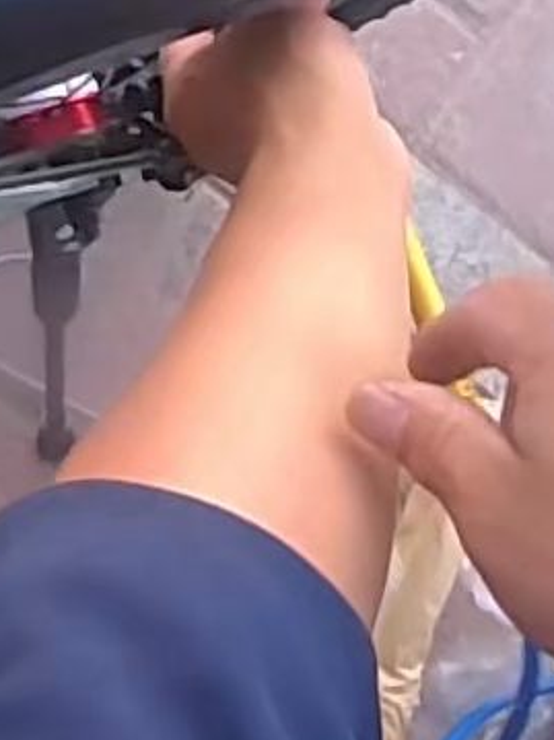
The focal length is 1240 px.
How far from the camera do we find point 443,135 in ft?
2.827

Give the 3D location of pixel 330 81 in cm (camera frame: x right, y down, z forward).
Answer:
(1.9, -10.1, 44.3)

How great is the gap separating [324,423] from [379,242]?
91mm

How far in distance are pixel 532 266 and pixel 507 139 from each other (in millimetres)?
91

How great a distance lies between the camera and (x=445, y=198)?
86.8 cm

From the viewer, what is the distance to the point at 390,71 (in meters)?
0.887

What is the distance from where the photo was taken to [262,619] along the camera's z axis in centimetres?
28.3

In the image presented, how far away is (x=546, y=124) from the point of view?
2.896ft

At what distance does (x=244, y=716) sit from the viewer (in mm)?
267

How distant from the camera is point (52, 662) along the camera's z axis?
10.17 inches

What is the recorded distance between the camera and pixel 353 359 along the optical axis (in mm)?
367

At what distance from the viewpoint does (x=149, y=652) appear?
265mm

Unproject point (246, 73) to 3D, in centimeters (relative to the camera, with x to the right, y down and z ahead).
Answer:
(-1.1, -10.7, 45.7)

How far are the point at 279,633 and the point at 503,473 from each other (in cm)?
6.7

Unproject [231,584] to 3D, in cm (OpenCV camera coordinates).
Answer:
(-1.0, 5.0, 28.3)

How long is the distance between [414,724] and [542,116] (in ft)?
1.407
